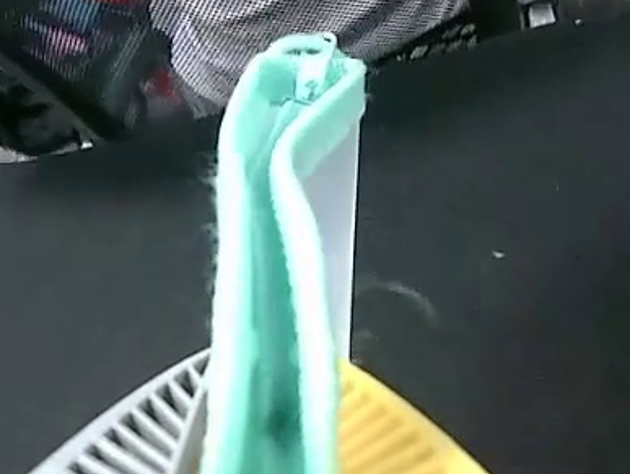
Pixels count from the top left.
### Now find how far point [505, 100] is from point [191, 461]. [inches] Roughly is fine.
Around 16 in.

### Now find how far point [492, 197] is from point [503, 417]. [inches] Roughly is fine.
Around 5 in.

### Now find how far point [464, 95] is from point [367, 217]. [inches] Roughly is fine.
Around 4 in.

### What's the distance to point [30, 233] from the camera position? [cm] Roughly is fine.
Looks like 55 cm.

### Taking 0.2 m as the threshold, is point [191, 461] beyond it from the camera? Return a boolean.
False

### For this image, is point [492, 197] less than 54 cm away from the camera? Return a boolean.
True

